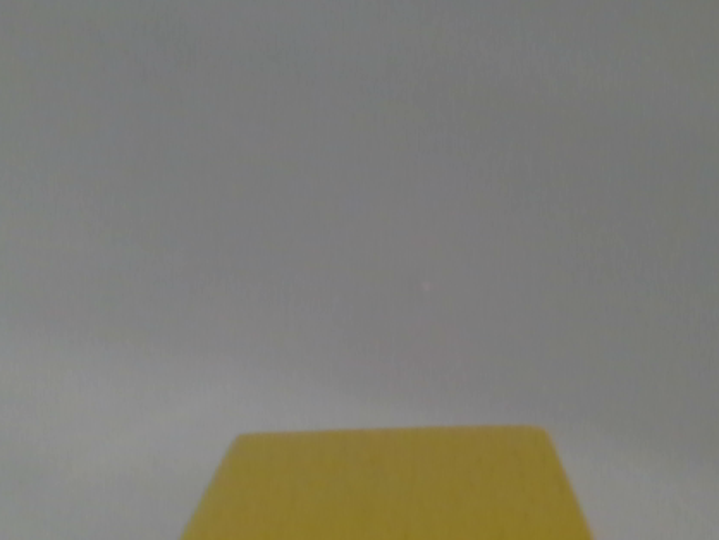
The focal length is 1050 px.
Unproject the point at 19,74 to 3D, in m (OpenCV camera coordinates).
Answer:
(-0.130, -0.075, 0.408)

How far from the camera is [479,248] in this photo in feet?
1.340

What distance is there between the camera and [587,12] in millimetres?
390

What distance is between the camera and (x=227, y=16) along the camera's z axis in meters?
0.399

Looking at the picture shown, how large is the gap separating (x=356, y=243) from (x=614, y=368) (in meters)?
0.113

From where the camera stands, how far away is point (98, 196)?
414 mm

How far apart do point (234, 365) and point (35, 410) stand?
8.3 centimetres

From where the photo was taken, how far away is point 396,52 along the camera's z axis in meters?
0.397

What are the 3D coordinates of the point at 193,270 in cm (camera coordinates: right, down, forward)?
(-6.6, 0.0, 41.7)

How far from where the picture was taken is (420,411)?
421 millimetres

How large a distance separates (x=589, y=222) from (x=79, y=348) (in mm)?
208

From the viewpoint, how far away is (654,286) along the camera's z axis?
0.406 meters

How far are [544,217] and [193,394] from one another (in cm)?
15.7

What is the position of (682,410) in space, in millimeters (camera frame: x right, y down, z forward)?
(127, 55, 413)

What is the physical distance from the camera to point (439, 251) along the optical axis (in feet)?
1.344

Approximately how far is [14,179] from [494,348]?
0.199m

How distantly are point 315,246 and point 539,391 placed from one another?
0.106 m

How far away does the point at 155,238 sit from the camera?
1.365 ft
